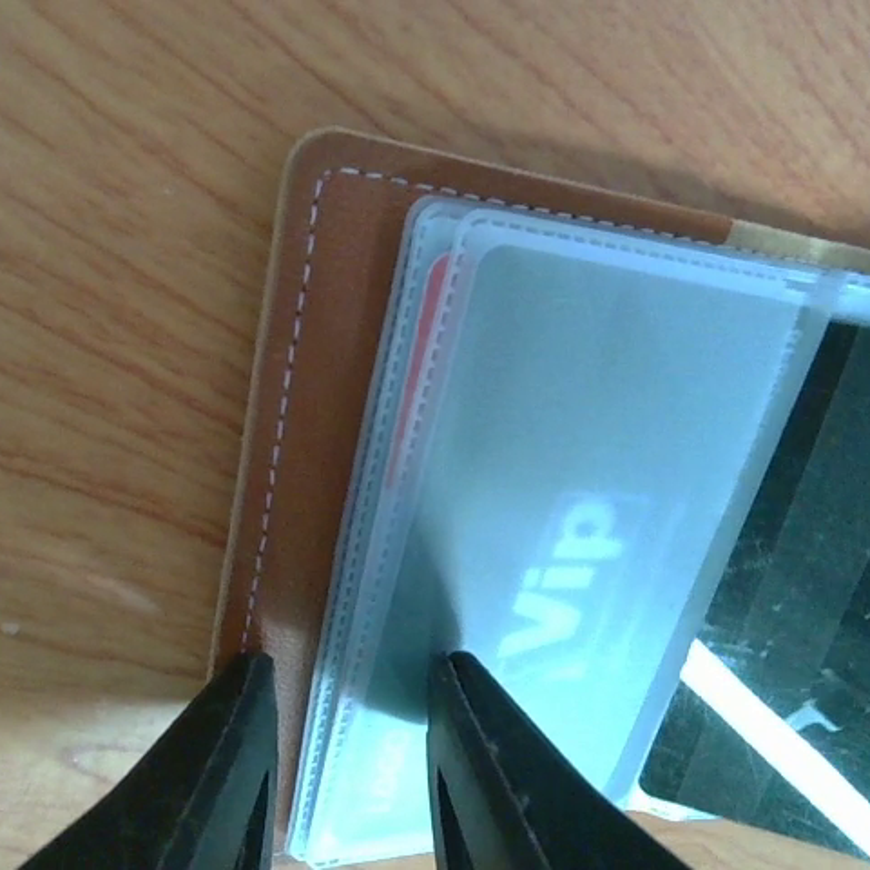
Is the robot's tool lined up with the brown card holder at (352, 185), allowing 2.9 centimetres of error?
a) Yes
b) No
b
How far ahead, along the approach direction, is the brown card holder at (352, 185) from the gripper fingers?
0.8 centimetres.
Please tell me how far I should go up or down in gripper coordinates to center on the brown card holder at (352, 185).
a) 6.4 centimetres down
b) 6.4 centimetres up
b
